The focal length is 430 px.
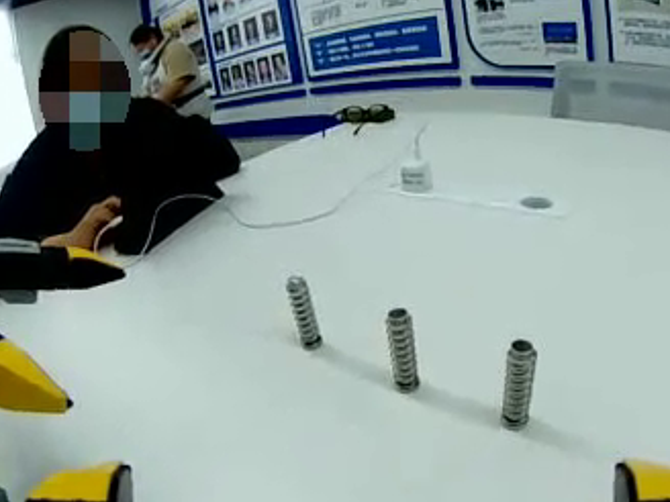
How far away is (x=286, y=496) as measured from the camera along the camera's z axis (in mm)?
206

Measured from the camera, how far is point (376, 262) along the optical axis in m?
0.429

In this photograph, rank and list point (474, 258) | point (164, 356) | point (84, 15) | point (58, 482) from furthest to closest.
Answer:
point (84, 15)
point (474, 258)
point (164, 356)
point (58, 482)

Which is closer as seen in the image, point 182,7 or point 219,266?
point 219,266

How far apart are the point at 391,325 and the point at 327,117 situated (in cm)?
296.3

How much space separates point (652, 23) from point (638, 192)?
1.673m

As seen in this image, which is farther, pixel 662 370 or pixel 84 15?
pixel 84 15

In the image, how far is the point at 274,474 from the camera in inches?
8.70

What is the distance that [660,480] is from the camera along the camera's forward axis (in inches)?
2.86

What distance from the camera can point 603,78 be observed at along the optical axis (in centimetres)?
86.0

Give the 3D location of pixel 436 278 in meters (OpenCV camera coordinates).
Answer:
(0.091, 0.025, 0.380)

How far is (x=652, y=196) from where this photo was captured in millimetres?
453

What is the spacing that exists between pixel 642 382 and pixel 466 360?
124mm

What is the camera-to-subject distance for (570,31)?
166.6cm

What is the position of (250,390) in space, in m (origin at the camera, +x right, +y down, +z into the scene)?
(-0.062, 0.099, 0.291)

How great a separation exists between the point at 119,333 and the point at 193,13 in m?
4.011

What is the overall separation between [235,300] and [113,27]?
4969mm

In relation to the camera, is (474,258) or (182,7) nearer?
(474,258)

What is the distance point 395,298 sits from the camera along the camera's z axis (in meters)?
0.364

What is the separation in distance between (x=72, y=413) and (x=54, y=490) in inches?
10.46

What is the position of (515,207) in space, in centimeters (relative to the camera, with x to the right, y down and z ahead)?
(21.9, -5.5, 49.0)

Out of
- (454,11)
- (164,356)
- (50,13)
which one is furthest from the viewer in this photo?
(50,13)

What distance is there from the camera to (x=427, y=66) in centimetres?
231.1
